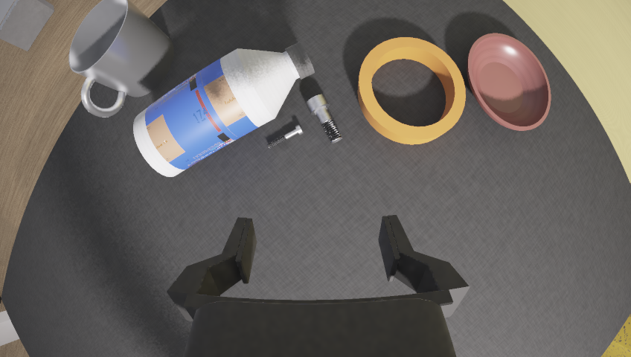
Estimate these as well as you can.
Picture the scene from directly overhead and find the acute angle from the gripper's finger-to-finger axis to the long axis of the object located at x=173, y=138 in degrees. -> Around 25 deg
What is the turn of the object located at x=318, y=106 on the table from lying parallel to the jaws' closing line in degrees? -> Around 64 deg
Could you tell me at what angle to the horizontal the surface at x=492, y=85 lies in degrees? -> Around 0 deg
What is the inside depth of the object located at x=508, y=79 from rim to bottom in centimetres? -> Around 2.3 cm
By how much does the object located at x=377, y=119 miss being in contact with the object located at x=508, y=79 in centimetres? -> Around 0.6 cm
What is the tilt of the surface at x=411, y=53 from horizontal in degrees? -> Around 90 deg
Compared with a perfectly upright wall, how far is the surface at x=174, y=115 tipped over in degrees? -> Around 81 deg
